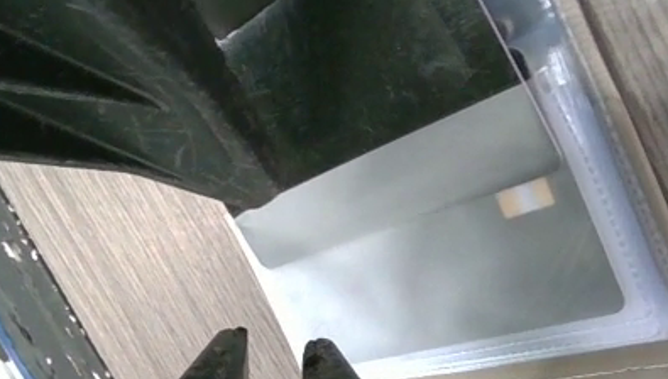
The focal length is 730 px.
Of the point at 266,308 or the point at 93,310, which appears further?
the point at 93,310

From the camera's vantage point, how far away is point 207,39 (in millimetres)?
118

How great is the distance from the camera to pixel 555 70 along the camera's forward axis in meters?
0.140

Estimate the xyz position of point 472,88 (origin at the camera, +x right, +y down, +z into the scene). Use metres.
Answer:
(0.025, -0.018, 0.140)

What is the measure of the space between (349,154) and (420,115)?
0.019 m

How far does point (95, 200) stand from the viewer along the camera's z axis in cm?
24.5

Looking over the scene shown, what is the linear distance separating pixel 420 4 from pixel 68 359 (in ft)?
0.737

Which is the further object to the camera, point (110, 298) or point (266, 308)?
point (110, 298)

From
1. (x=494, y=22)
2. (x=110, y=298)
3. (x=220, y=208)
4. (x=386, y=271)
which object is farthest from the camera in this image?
(x=110, y=298)

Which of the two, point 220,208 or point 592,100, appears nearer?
point 592,100

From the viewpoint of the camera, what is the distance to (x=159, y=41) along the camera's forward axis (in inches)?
4.13

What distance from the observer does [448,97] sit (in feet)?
0.470

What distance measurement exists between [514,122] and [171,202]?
120 millimetres

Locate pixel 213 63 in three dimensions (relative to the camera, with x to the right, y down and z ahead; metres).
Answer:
(-0.020, -0.020, 0.120)

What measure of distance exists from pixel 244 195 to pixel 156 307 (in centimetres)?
11.1

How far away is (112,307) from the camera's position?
26.2cm

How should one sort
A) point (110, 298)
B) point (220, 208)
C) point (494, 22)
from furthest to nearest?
point (110, 298)
point (220, 208)
point (494, 22)

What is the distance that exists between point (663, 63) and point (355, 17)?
0.186 feet

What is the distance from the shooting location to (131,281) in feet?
0.821

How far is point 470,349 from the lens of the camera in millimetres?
163

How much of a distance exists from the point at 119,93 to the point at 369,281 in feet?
0.248

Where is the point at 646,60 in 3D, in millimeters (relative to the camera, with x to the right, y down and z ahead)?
(56, -23, 137)

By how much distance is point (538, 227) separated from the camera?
5.68 inches
